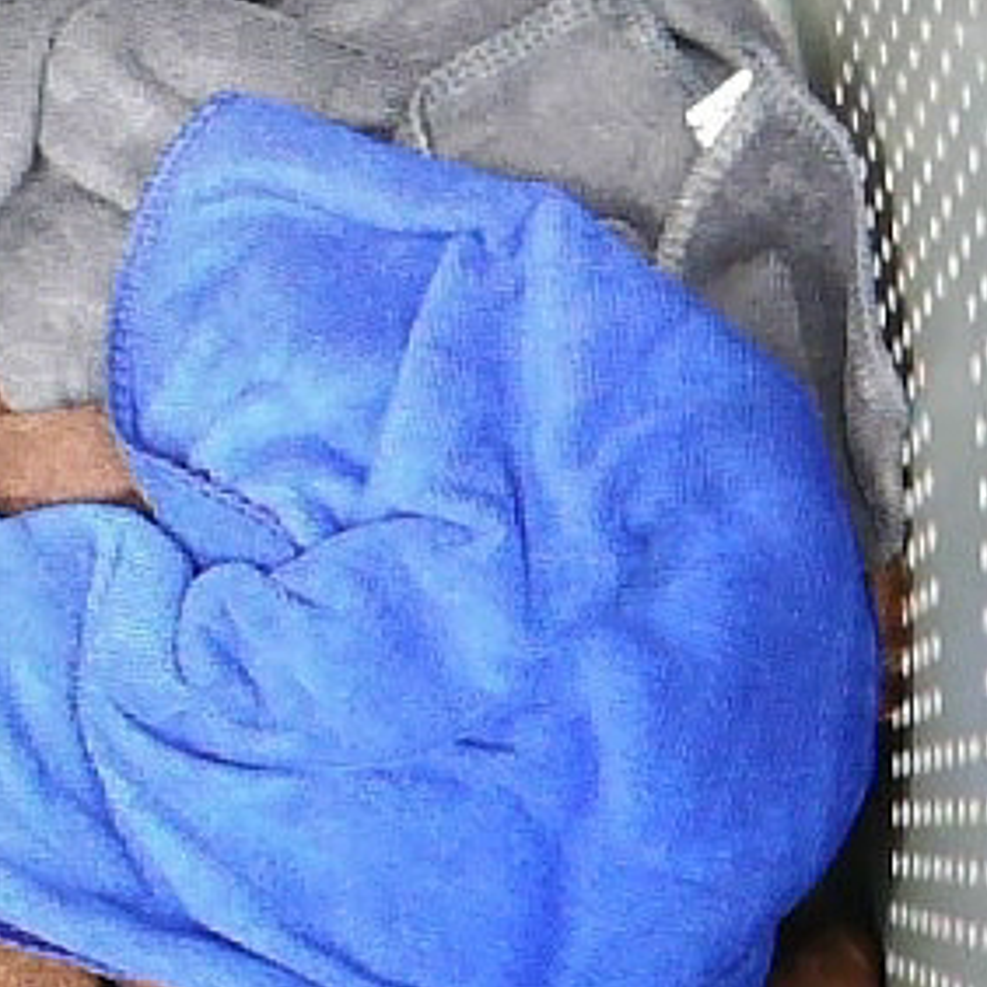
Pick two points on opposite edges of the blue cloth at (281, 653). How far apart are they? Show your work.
Actual size ≈ 17.1 cm
Endpoints: (121, 975), (517, 183)
Apparent size = √((517 − 121)² + (975 − 183)²) = 885 px
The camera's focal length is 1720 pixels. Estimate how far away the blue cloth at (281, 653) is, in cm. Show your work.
Depth = focal length × actual size ÷ apparent size = 1720 × 17.1 ÷ 885 = 33.2 cm
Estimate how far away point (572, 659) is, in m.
0.334
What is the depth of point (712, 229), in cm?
34.7
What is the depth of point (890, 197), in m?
0.329
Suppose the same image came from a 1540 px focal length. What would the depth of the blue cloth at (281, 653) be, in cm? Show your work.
Depth = focal length × actual size ÷ apparent size = 1540 × 17.1 ÷ 885 = 29.8 cm
